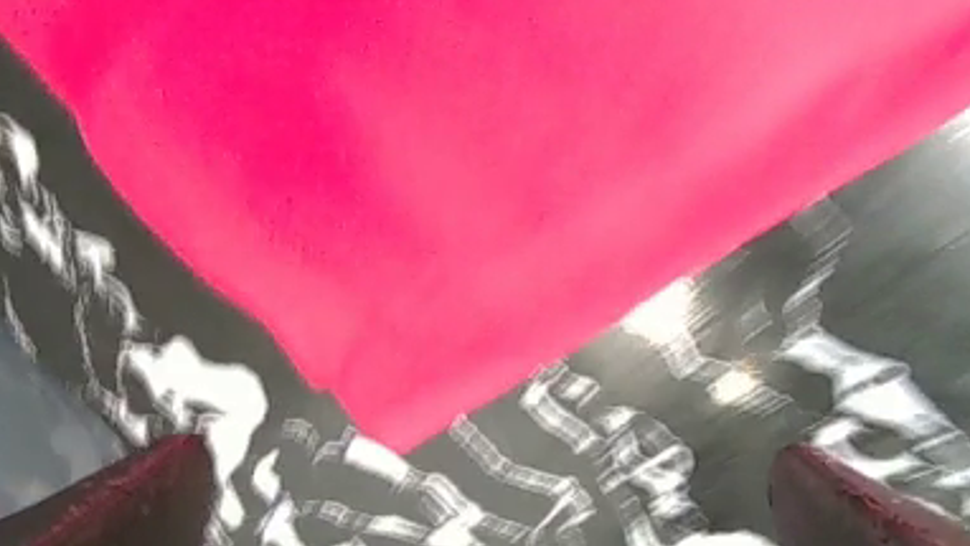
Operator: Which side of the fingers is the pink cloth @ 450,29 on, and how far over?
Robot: left 0.4 in
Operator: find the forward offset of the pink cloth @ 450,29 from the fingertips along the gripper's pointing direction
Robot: 3.9 in
